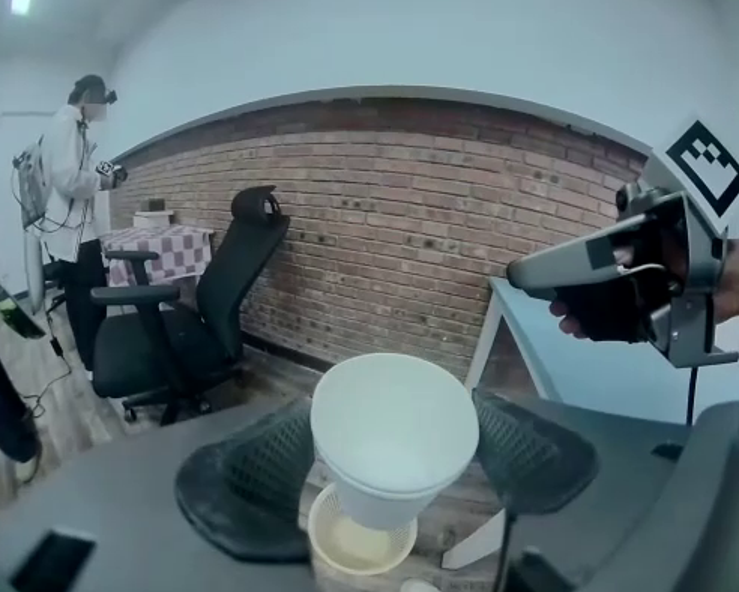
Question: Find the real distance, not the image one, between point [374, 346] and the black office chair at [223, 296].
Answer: 728 mm

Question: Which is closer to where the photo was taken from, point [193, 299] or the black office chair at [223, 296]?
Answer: The black office chair at [223, 296]

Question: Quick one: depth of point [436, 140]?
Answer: 750 mm

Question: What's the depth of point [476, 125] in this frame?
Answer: 677 mm

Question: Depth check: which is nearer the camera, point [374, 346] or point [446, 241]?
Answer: Point [446, 241]

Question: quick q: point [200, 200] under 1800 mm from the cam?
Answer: Yes

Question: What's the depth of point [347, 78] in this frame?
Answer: 654 mm

